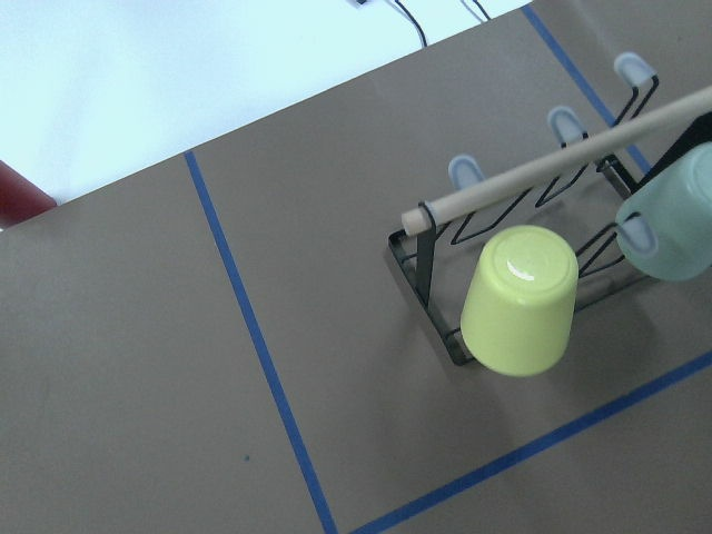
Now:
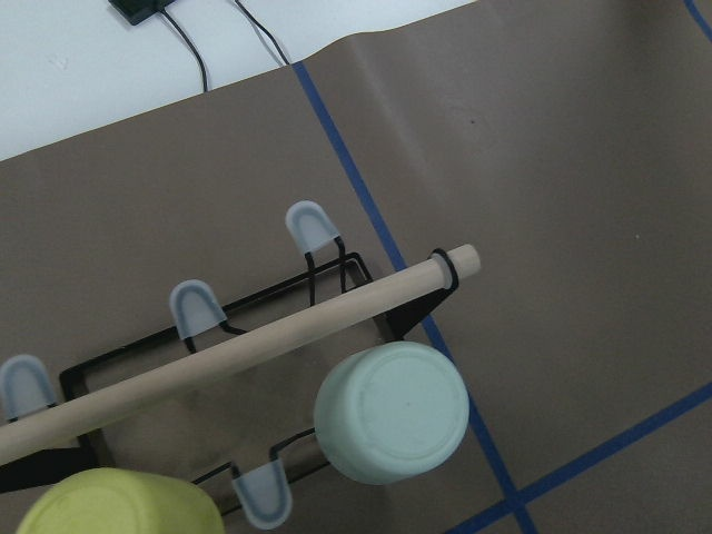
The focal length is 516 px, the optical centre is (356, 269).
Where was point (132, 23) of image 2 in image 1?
[360, 3]
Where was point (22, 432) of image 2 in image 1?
[490, 187]
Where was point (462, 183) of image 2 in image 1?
[678, 84]
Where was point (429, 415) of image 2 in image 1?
out of view
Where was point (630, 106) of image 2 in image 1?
out of view
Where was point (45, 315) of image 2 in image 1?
[363, 201]
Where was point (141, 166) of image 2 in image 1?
[416, 92]
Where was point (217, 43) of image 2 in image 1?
[429, 11]
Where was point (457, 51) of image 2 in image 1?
out of view
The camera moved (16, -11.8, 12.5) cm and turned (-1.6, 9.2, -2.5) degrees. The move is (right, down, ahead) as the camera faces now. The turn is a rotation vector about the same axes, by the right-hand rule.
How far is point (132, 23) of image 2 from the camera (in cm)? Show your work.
In image 1: (360, 3)
Lens distortion: small
Without the rotation = (360, 3) rotated by (1.6, -9.2, 2.5) degrees = (288, -20)
Disparity in x = 288 − 132 = 156 px
Pixels from centre = 288 − 356 = -68 px
Depth = (focal length × move right − pixels from centre × move ahead) ÷ disparity = (516 × 16 − (-68) × 12.5) ÷ 156 = (8256 − (-850)) ÷ 156 = 9106 ÷ 156 = 58.4 cm
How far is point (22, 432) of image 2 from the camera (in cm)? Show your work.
In image 1: (490, 187)
Lens distortion: small
Without the rotation = (490, 187) rotated by (1.6, -9.2, 2.5) degrees = (408, 179)
Disparity in x = 408 − 22 = 386 px
Pixels from centre = 408 − 356 = 52 px
Depth = (focal length × move right − pixels from centre × move ahead) ÷ disparity = (516 × 16 − 52 × 12.5) ÷ 386 = (8256 − 650) ÷ 386 = 7606 ÷ 386 = 19.7 cm
